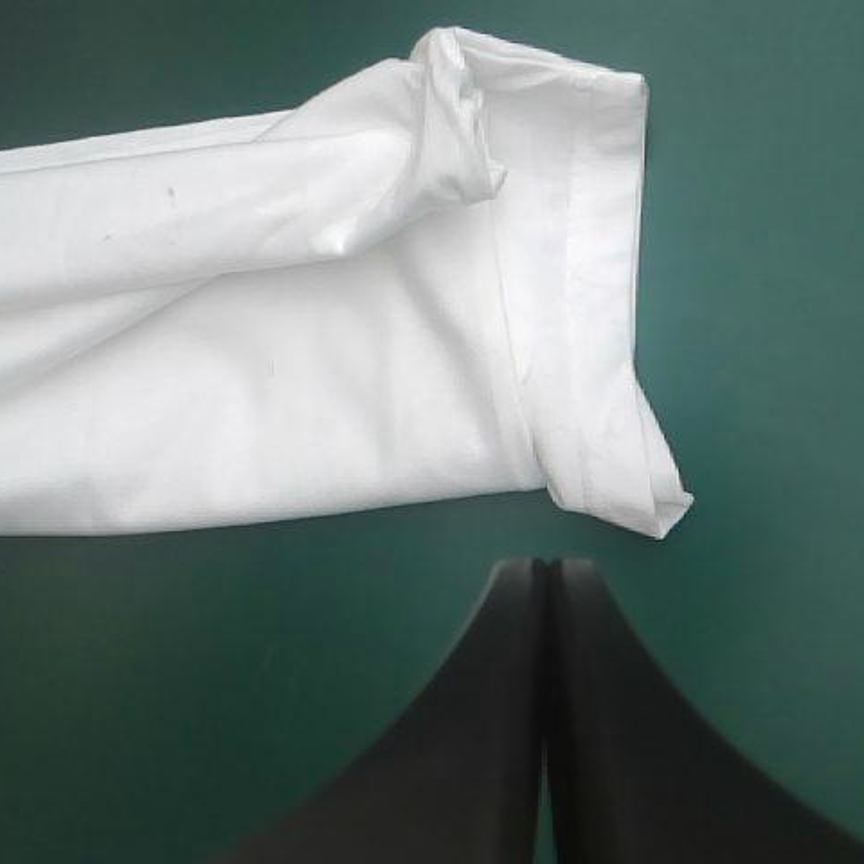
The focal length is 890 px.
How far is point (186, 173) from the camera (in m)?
0.304
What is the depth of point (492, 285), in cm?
31.2
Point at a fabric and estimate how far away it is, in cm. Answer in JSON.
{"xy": [348, 301], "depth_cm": 31.9}
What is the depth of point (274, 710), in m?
0.319
